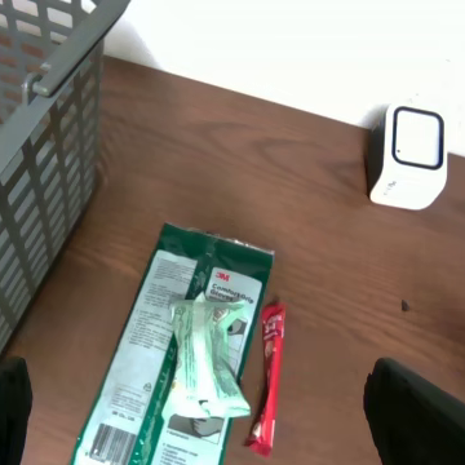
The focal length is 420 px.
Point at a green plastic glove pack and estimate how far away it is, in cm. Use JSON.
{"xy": [156, 424], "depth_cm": 40.0}
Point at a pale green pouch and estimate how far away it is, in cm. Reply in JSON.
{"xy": [206, 393], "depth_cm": 39.0}
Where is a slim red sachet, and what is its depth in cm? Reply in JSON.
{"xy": [260, 441], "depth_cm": 40.0}
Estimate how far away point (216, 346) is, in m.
0.42
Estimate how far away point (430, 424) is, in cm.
7.1
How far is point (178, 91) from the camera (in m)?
0.65
